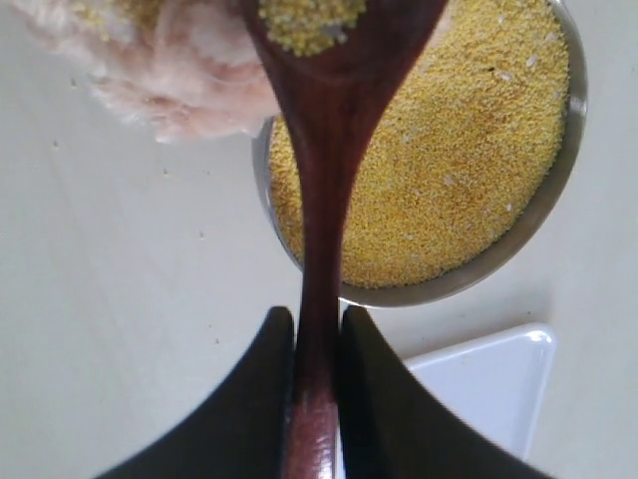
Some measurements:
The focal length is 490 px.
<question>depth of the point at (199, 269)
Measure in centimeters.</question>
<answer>About 27.0 cm</answer>
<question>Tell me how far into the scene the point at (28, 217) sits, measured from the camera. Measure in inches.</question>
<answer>About 9.0 in</answer>
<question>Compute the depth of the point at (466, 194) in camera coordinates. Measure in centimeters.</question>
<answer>About 24.1 cm</answer>
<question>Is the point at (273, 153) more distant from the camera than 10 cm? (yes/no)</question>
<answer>Yes</answer>
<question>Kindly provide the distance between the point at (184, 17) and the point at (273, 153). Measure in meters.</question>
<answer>About 0.082 m</answer>
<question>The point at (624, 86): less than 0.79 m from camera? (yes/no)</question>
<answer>Yes</answer>
